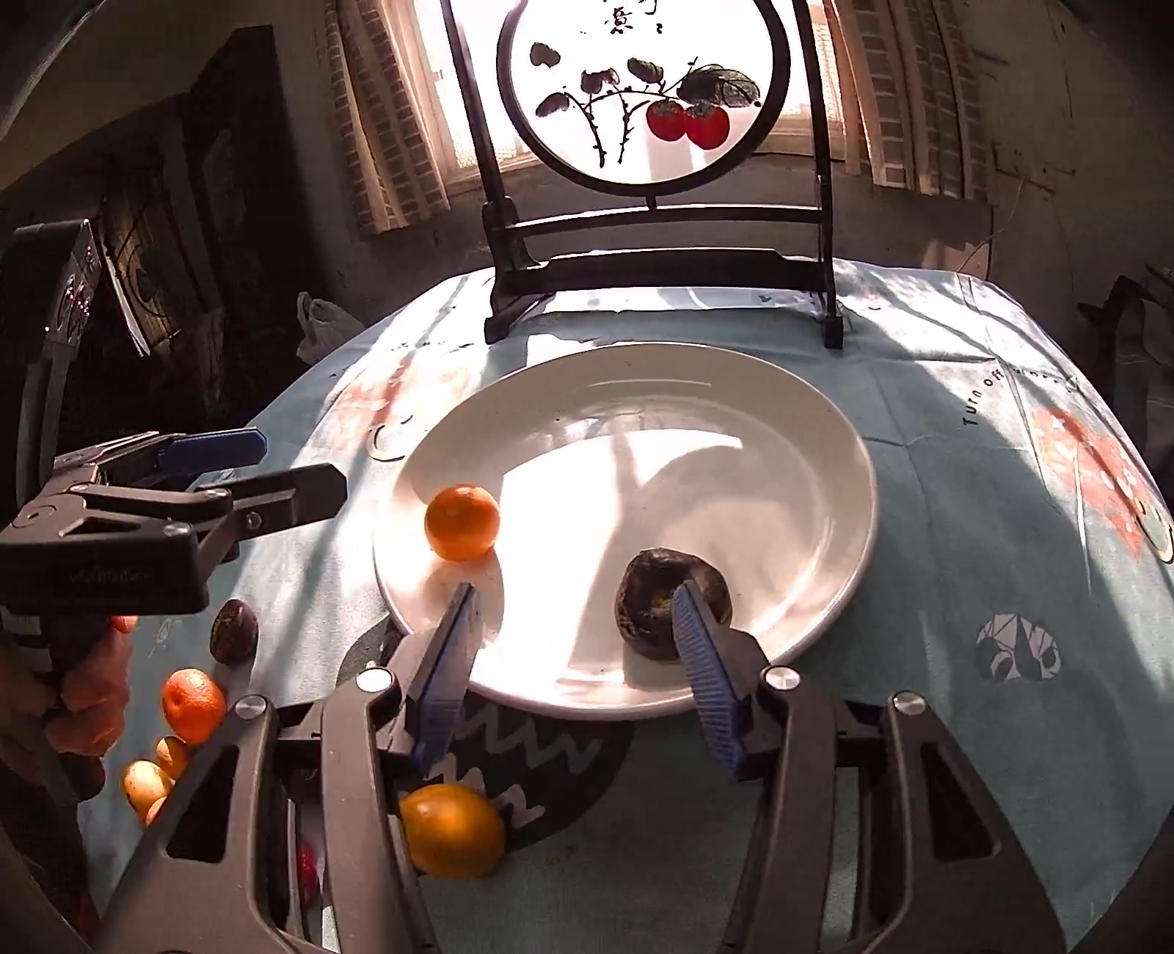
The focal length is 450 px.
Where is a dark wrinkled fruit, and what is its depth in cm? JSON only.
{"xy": [234, 630], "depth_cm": 19.7}
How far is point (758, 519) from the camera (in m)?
0.21
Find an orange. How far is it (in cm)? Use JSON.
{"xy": [462, 518], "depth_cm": 20.5}
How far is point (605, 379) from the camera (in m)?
0.32
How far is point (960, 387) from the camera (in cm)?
24.7
